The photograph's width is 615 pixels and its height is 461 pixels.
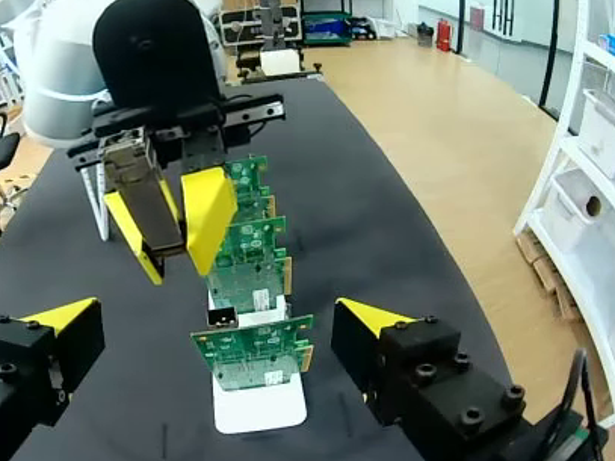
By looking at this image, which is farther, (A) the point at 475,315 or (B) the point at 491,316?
(B) the point at 491,316

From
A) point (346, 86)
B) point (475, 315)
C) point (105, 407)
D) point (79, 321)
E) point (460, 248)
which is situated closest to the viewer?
point (79, 321)

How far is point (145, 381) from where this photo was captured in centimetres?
25.8

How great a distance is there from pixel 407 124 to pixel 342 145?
175.0 cm

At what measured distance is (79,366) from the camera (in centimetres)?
7.0

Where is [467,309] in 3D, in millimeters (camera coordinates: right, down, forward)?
(183, 90, 320)

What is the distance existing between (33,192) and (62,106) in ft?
1.190

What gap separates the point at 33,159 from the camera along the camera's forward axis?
187.7 cm

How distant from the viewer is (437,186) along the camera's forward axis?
1622 mm

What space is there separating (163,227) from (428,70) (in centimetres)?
347.2

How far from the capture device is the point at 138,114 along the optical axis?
156mm

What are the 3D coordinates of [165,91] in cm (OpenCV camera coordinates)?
(-8.0, -8.1, 16.0)

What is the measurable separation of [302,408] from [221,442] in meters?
0.076

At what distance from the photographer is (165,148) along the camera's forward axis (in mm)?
171

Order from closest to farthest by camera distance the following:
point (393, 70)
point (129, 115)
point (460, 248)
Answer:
point (129, 115)
point (460, 248)
point (393, 70)

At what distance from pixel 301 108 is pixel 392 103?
1904 millimetres

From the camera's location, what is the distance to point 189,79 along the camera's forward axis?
16.0cm

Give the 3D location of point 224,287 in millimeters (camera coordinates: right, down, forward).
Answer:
(-66, 48, 254)

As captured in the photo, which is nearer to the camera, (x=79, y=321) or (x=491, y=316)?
(x=79, y=321)

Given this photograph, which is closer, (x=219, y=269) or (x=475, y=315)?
(x=219, y=269)

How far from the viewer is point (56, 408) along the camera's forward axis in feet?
0.176

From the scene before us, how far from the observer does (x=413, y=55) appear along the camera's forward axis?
3192mm

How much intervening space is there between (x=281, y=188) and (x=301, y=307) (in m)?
0.197
